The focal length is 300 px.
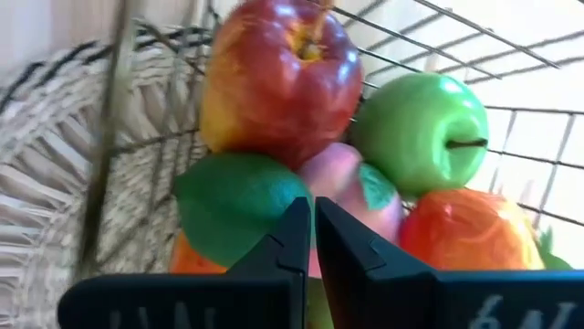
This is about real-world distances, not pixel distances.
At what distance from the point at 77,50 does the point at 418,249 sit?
204 millimetres

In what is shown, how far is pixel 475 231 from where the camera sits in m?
0.126

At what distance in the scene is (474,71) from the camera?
25.4 cm

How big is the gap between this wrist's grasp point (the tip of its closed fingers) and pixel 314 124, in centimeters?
3.5

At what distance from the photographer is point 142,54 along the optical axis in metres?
0.172

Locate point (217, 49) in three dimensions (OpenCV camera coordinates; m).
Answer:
(-0.028, -0.043, 0.113)

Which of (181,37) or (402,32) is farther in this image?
(402,32)

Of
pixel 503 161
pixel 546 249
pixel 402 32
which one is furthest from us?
pixel 503 161

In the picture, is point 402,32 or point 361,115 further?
point 402,32

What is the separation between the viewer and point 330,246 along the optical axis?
0.081m

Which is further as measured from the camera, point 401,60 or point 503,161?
point 503,161

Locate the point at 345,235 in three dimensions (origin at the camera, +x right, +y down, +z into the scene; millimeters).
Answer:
(14, 18, 74)

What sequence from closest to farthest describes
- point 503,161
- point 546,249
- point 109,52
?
point 546,249 → point 109,52 → point 503,161

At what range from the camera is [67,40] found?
0.539 feet

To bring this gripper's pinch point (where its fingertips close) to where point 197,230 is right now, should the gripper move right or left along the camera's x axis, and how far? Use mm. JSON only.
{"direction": "left", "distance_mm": 47}

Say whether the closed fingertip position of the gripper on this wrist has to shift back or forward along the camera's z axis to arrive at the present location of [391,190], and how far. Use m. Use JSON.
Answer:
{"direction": "forward", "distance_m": 0.047}

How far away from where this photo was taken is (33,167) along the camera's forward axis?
0.166m

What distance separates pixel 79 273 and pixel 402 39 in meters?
0.276

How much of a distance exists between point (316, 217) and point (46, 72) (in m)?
0.166

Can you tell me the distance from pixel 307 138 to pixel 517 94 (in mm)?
258

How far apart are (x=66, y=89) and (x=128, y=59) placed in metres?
0.036

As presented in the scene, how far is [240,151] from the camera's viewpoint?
12.6 centimetres

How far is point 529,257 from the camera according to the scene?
0.390ft

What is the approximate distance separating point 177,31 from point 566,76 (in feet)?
1.156

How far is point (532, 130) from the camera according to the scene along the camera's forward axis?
0.288 m

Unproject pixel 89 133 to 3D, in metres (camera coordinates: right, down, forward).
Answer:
(-0.116, -0.016, 0.172)

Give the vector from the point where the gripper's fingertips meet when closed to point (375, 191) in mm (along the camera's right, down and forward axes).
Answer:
(32, -4, 39)
